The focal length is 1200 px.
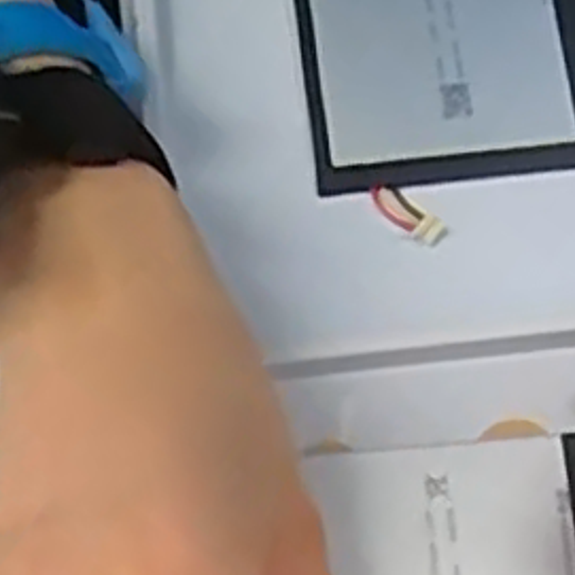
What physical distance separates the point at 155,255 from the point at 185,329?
0.069 feet

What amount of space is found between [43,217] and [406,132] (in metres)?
0.121

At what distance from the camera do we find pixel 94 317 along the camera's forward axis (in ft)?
0.862

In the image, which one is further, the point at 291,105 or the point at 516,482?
the point at 291,105

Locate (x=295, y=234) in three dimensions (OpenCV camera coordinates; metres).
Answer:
(0.003, -0.015, 0.349)

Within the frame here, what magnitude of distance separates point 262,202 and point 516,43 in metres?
0.091

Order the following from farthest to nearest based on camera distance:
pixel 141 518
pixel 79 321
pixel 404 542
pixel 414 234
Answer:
1. pixel 414 234
2. pixel 404 542
3. pixel 79 321
4. pixel 141 518

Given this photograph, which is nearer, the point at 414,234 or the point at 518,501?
the point at 518,501

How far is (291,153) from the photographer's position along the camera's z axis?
1.175 ft

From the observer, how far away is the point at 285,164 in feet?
1.172

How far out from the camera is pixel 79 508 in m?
0.233

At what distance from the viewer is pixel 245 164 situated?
0.357m

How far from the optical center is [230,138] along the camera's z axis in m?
0.360

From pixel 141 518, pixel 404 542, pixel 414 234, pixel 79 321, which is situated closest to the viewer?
pixel 141 518

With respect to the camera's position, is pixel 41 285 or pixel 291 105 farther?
pixel 291 105

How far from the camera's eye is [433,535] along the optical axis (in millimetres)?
305

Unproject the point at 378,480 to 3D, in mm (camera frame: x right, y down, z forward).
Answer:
(24, 51, 312)

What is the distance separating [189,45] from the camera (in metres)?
0.370

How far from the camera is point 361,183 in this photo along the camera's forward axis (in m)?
0.352

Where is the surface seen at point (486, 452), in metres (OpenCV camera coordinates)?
(0.053, 0.044, 0.314)

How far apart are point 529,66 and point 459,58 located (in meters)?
0.021

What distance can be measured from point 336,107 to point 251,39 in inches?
1.41

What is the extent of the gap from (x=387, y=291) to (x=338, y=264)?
16 mm
